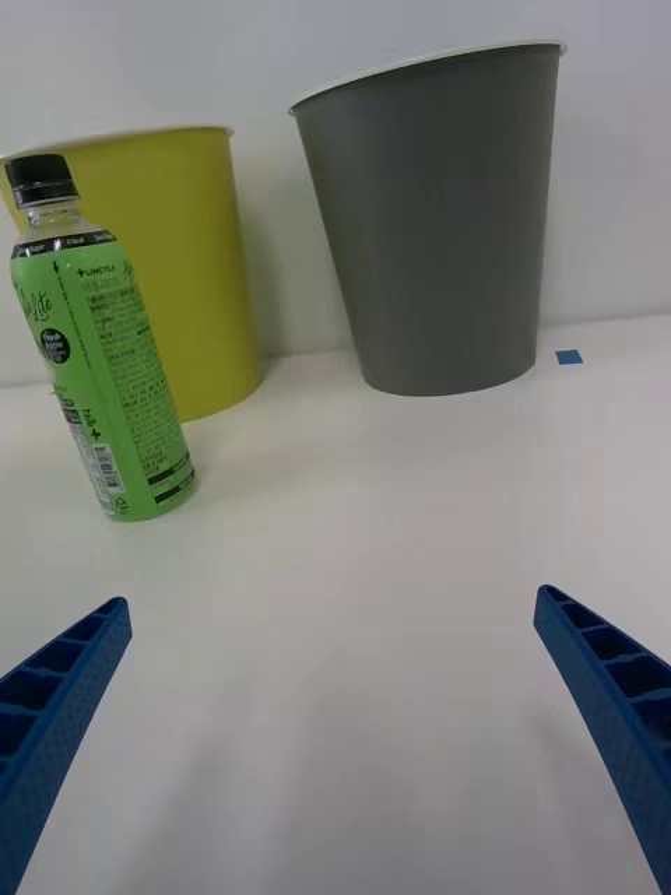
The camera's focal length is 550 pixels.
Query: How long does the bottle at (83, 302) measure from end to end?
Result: Around 20.3 centimeters.
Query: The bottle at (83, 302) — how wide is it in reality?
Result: Around 6.0 centimeters.
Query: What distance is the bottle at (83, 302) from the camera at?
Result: Around 28.6 centimeters.
